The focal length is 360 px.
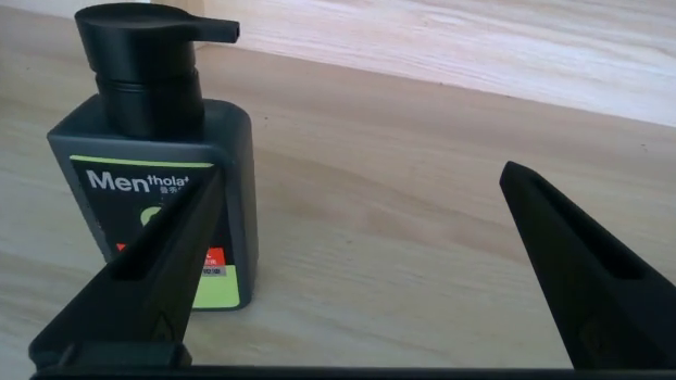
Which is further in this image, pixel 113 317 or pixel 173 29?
pixel 173 29

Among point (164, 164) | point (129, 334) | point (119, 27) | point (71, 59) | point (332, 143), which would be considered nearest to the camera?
point (129, 334)

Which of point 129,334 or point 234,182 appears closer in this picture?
point 129,334

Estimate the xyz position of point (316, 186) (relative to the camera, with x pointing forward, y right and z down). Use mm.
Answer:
(266, -15, -3)

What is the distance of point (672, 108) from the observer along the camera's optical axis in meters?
0.398

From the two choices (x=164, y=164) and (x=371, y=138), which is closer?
(x=164, y=164)

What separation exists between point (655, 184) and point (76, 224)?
0.447m

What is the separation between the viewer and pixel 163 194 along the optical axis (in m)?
0.133

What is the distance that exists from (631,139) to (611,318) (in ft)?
1.313

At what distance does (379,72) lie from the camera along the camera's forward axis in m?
0.447

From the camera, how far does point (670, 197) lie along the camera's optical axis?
0.955ft

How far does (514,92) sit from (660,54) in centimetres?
14.4

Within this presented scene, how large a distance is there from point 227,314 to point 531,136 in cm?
33.1

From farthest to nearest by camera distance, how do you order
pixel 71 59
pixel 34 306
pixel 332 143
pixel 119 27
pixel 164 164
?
pixel 71 59
pixel 332 143
pixel 34 306
pixel 164 164
pixel 119 27

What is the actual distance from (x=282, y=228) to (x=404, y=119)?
0.189m

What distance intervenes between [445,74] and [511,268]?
284mm

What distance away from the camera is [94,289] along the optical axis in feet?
0.236

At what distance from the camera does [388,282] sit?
20.7 cm

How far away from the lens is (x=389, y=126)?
1.132 feet

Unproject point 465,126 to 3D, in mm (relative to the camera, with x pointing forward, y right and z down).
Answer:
(360, 130, -64)

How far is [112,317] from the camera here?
0.218ft

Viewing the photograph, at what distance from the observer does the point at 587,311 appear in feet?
0.261

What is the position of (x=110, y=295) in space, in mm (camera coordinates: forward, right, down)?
(71, -45, 21)
